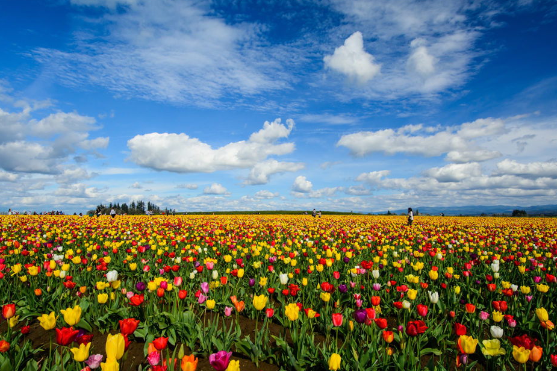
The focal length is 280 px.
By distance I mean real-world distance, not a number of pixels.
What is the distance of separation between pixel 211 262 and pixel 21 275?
380cm

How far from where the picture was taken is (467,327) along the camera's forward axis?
4.01 m

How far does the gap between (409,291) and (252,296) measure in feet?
7.98

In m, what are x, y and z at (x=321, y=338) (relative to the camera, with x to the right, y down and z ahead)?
(0.59, 2.11, 3.76)

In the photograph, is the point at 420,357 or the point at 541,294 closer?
the point at 420,357

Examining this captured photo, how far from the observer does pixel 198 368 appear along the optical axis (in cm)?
308

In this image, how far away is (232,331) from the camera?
372cm

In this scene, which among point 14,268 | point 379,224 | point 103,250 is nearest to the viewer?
point 14,268

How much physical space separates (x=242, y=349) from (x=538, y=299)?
516 centimetres

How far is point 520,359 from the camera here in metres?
2.29

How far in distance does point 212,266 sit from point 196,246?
2.75m

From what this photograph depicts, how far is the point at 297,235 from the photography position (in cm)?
1064

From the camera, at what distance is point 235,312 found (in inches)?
172

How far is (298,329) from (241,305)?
1141 millimetres

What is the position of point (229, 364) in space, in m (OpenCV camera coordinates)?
(-0.36, 1.33, 2.01)

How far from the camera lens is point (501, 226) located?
18.8 m

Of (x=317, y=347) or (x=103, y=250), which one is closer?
(x=317, y=347)

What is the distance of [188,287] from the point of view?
16.4 ft

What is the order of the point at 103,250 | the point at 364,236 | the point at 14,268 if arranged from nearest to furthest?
the point at 14,268
the point at 103,250
the point at 364,236

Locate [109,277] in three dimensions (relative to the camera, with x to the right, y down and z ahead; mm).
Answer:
(-2268, 1243, 3670)

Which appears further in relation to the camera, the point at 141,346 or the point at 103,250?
the point at 103,250

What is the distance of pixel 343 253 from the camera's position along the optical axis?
7.40m

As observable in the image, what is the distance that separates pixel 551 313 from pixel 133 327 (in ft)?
19.1
